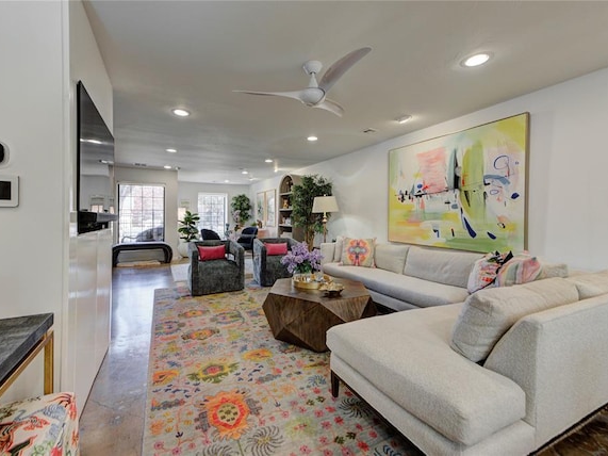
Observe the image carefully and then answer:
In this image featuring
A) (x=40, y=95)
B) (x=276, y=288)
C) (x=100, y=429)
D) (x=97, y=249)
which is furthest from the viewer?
(x=276, y=288)

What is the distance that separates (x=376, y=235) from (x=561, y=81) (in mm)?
2804

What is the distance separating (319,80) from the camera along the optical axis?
2.24 metres

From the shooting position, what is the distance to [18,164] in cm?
131

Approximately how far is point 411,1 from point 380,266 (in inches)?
123

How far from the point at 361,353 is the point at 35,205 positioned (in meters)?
1.79

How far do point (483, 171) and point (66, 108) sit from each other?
3.49 m

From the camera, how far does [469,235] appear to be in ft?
10.4

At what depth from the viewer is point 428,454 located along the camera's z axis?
1219 mm

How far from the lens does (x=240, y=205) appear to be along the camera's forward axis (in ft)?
35.0

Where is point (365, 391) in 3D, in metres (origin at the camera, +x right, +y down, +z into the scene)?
(0.34, 0.91, 1.55)

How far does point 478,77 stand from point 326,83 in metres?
1.37

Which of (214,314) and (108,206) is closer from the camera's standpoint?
(108,206)

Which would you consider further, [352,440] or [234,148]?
[234,148]

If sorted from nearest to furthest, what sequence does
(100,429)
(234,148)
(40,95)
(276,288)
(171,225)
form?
1. (40,95)
2. (100,429)
3. (276,288)
4. (234,148)
5. (171,225)

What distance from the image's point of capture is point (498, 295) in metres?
1.39

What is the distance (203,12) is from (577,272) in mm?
3358

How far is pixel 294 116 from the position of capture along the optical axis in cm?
335

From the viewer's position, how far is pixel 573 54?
6.61 feet

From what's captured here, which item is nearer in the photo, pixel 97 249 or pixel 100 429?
pixel 100 429

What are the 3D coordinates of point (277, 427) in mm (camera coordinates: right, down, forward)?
(-152, 1151, 1623)

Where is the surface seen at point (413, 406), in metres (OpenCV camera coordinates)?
(0.49, 0.80, 1.25)

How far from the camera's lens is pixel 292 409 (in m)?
1.77
